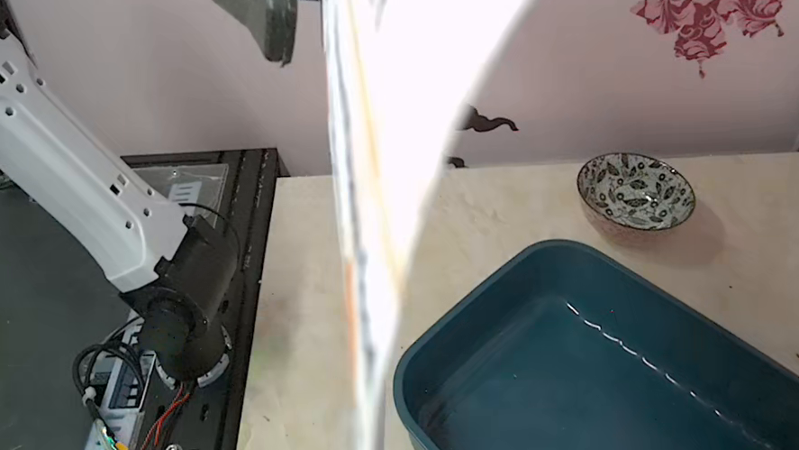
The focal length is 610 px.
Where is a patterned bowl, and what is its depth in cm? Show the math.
Position in the image: (632, 189)
Edges: (626, 227), (644, 155)
Size in pixels = √((644 - 626)² + (227 - 155)²) = 74 px
Real size ≈ 7.9 cm
Depth = focal length · real size / size in pixels = 610 · 7.9 / 74 = 65.1 cm
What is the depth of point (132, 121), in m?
0.821
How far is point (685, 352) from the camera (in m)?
0.519
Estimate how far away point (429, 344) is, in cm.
50.6
